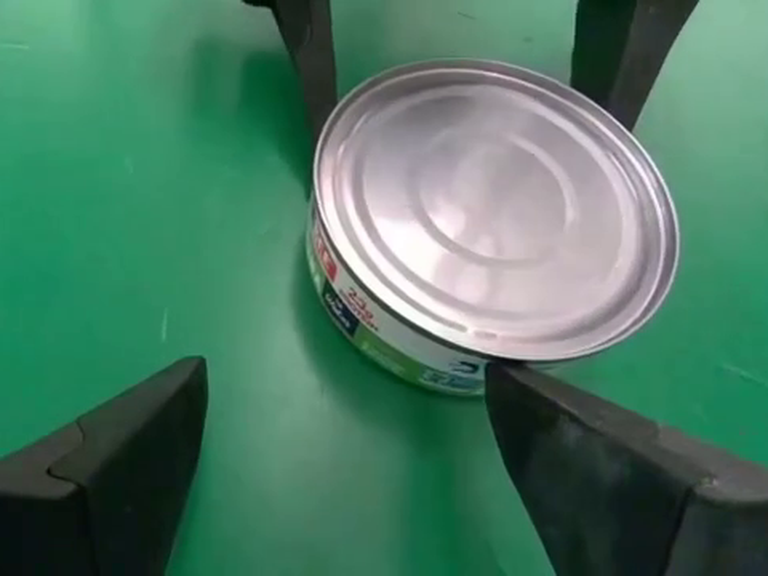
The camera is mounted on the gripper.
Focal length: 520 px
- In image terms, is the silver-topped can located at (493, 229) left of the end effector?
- no
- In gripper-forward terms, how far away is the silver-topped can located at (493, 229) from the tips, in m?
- 0.014 meters
